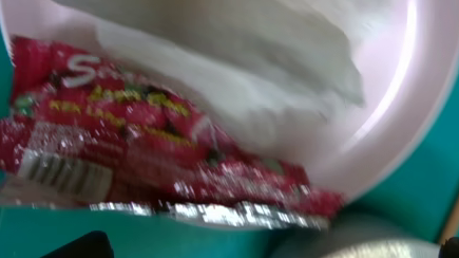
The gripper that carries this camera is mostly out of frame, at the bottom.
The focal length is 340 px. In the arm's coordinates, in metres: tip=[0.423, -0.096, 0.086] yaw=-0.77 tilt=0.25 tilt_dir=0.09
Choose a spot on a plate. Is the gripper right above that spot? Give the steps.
Plate: at (352, 153)
Where the gripper would land: (255, 179)
Gap right in the image ≈ 0.052 m
Gap up in the image ≈ 0.001 m
Image right, in the arm's axes = (cos(yaw), sin(yaw)) = (cos(-0.77), sin(-0.77)) = (0.718, -0.696)
Image up, in the arm's axes = (-sin(yaw), cos(yaw)) = (0.696, 0.718)
Move = gap right × image right + gap up × image up = 0.052 × (0.718, -0.696) + 0.001 × (0.696, 0.718) = (0.038, -0.035) m
Target = tip + move = (0.423, -0.096) + (0.038, -0.035) = (0.461, -0.131) m
Length of the move = √(0.038² + (-0.035)²) = 0.052 m
Lined up (within 0.02 m)? 0.052 ≥ 0.02, so no
